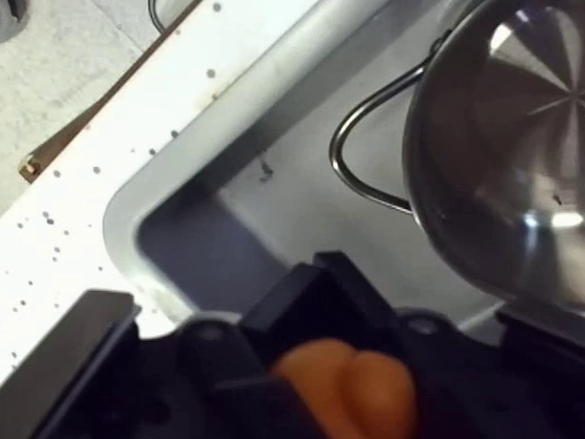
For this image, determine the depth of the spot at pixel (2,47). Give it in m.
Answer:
It's roughly 0.867 m from the lens.
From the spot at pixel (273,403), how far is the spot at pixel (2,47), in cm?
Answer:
That's roughly 88.8 cm.
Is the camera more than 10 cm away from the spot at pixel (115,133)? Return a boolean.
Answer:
true
